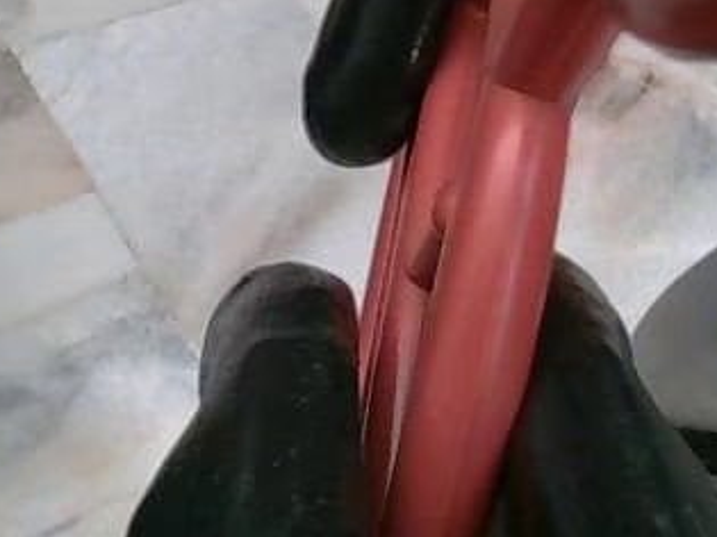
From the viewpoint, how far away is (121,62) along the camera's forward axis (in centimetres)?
109.6

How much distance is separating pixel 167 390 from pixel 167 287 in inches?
4.36

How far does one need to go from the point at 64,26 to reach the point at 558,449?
46.16 inches

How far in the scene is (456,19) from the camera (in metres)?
0.087

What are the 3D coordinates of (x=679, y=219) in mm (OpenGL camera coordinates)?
(331, 50, -970)

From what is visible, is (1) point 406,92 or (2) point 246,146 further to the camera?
(2) point 246,146

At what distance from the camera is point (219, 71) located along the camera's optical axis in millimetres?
1075

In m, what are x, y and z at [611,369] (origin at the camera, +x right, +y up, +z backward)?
(0.018, -0.007, -0.068)

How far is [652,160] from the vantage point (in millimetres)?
1000

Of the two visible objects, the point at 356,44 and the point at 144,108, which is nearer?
the point at 356,44

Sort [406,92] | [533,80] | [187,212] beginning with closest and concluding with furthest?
1. [533,80]
2. [406,92]
3. [187,212]

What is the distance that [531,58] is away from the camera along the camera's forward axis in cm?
6.4

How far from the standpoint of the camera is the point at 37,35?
1127mm

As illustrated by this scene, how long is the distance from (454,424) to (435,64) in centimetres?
3.9

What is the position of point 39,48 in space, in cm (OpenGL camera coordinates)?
(-38.8, 26.7, -111.8)

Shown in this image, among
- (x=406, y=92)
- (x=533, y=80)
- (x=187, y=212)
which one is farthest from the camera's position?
(x=187, y=212)

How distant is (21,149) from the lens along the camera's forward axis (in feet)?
3.483

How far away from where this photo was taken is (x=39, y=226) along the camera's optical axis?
1.019 m

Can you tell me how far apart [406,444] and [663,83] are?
1.049 meters

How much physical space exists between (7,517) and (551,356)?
36.71 inches

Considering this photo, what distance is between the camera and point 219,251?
98.4 cm
